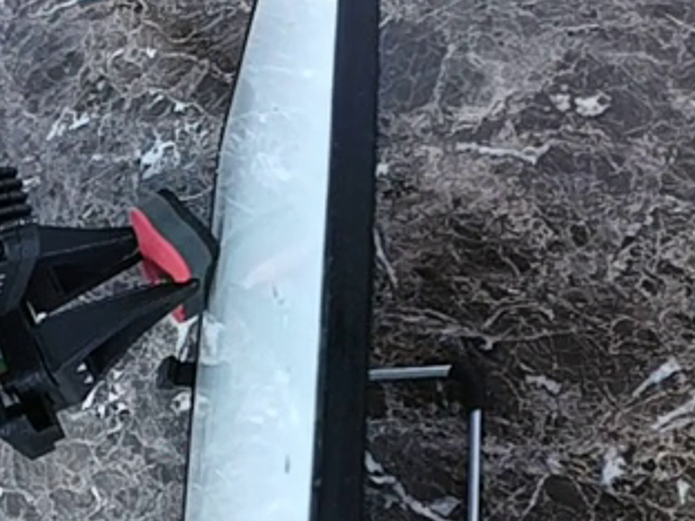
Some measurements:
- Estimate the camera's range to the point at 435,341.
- Estimated at 0.343 m.
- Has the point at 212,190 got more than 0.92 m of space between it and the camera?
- No
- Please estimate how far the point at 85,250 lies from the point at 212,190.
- ~0.125 m
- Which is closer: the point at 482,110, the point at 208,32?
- The point at 482,110, I think.
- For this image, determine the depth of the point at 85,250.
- The depth is 0.318 m.
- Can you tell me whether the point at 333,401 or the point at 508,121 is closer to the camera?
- The point at 333,401 is closer to the camera.
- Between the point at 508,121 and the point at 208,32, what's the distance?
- roughly 0.221 m
